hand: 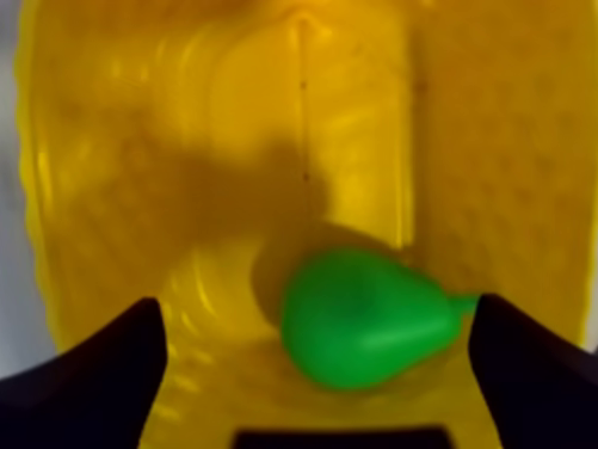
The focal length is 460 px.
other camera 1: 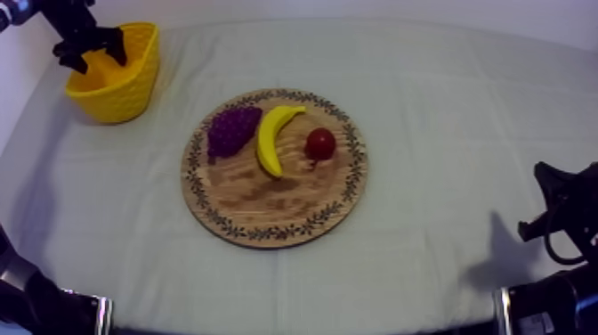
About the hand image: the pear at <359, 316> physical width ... 7.3 cm
